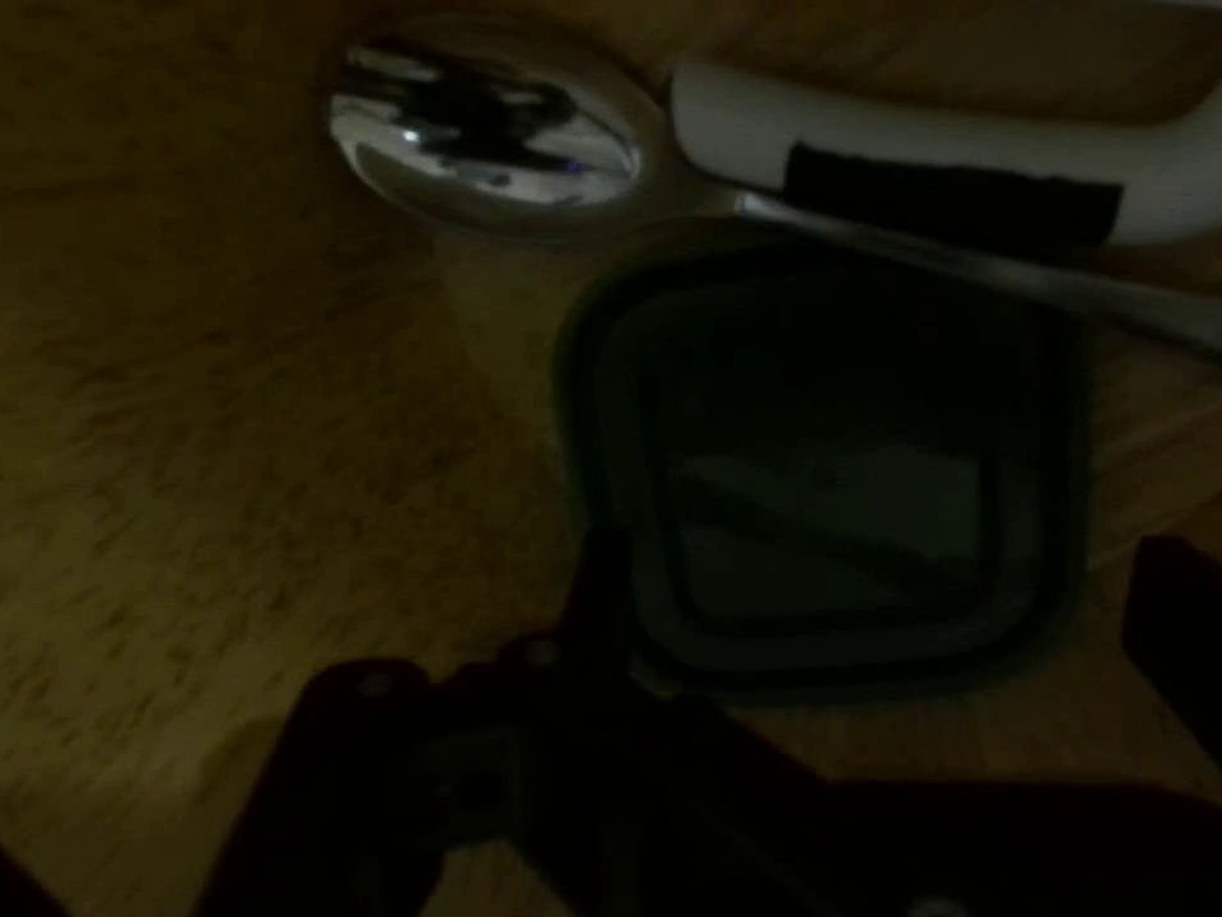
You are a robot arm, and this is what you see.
Between the green lid near (821, 510) and the spoon near (899, 242), the distance is 2 in.
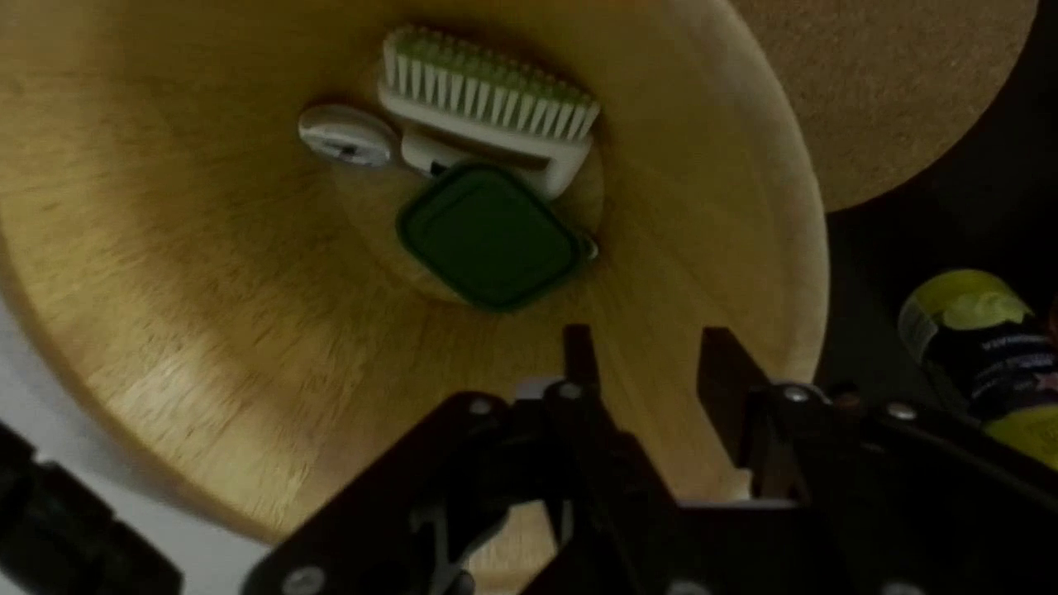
Between the green lid near (493, 236) and the large brown bowl near (247, 396), the distance is 6 in.
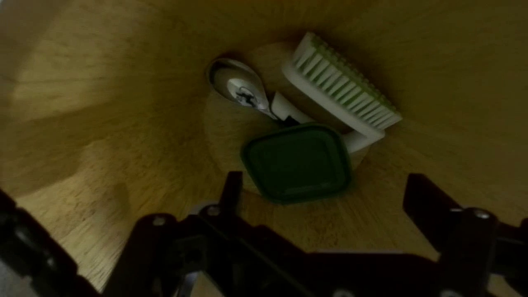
Between the green lid near (298, 165) and the spoon near (241, 84), the distance is 4 in.
